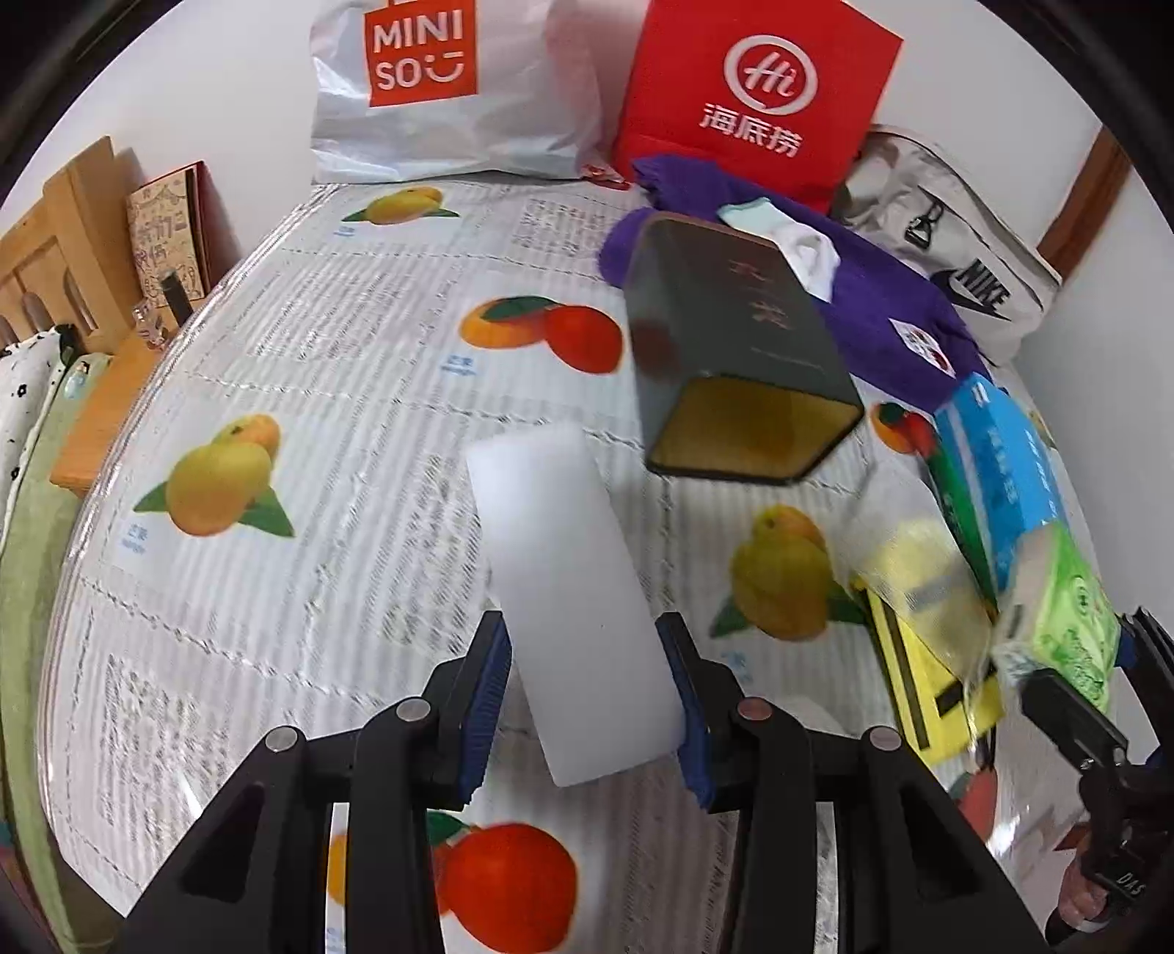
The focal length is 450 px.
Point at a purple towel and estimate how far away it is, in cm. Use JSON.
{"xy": [882, 312], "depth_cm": 31.0}
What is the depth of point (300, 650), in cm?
12.7
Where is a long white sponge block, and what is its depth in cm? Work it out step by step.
Pixel: (593, 667)
Endpoints: (505, 620), (638, 578)
Apparent span = √((638 - 505)² + (620 - 578)²) = 139 px
Real span ≈ 2.9 cm
Depth = focal length × real span / apparent span = 450 × 2.9 / 139 = 9.4 cm
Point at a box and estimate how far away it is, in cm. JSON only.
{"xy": [743, 385], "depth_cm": 13.8}
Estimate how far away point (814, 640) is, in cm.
16.2
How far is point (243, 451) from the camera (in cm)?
15.6
